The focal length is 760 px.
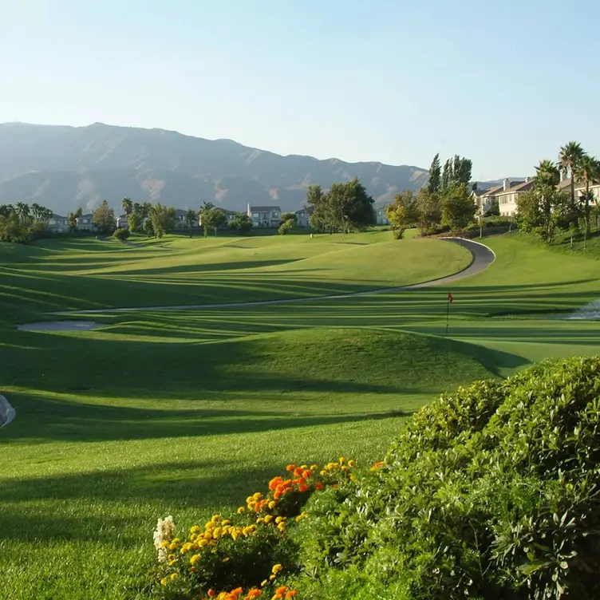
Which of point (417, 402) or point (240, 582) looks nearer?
point (240, 582)

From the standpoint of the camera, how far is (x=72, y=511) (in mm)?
9734

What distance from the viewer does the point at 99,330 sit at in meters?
40.5

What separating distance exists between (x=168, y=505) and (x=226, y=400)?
14.6 m

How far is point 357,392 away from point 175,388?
6165 mm

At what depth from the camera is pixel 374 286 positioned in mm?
76625

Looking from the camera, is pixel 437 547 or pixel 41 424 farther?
pixel 41 424

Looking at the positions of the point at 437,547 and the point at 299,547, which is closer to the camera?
the point at 437,547

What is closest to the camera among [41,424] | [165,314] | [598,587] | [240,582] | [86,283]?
[598,587]

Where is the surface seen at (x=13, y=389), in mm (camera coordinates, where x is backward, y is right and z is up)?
(-24719, -9302, -2919)

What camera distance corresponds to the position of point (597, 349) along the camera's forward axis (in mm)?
30297

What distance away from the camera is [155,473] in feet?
39.3

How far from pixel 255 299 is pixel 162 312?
1374 cm

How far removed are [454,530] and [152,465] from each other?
27.3 ft

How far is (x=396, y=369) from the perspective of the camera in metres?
27.2

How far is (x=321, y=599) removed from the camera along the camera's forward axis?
5.42 meters

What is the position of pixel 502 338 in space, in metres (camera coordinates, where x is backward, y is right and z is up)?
(-36.56, 9.73, -1.86)

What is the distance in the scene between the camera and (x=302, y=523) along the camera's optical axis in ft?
23.4

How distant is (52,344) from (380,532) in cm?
2779

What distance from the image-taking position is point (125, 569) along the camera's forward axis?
7.26 m

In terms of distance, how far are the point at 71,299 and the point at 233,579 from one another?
5418 cm

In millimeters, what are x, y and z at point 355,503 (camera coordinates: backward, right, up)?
(-6324, 461, -1690)

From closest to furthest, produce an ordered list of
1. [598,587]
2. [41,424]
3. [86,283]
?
[598,587], [41,424], [86,283]
